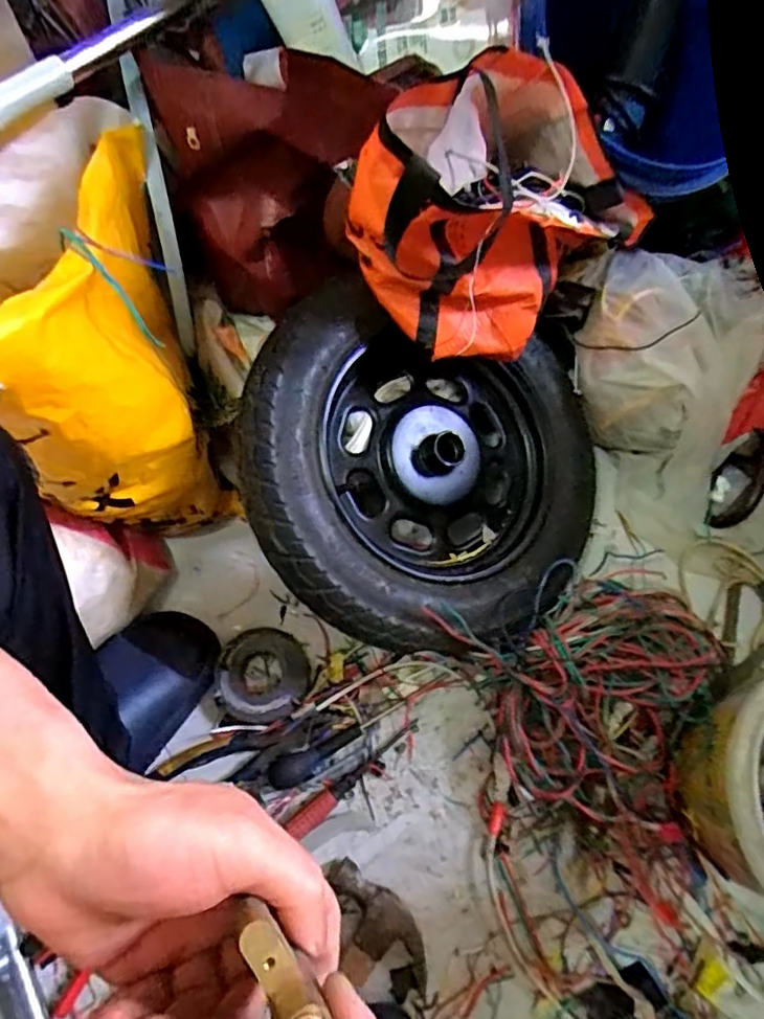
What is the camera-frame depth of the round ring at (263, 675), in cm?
66.9
